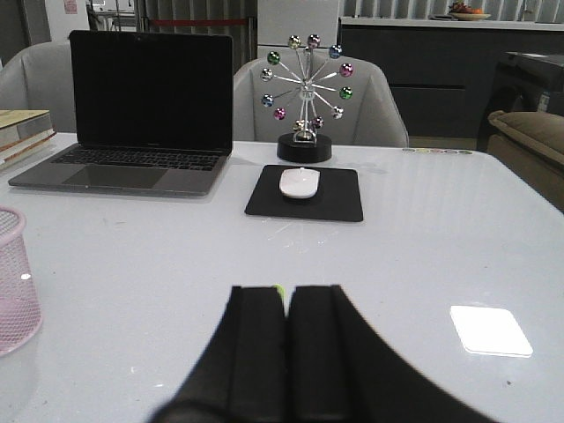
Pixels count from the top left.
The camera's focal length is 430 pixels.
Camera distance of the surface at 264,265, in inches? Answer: 18.7 inches.
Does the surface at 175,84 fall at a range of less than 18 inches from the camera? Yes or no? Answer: No.
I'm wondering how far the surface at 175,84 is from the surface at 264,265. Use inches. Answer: 18.2 inches.
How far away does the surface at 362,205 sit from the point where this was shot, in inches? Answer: 24.7 inches.
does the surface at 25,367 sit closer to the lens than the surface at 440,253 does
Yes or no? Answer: Yes.
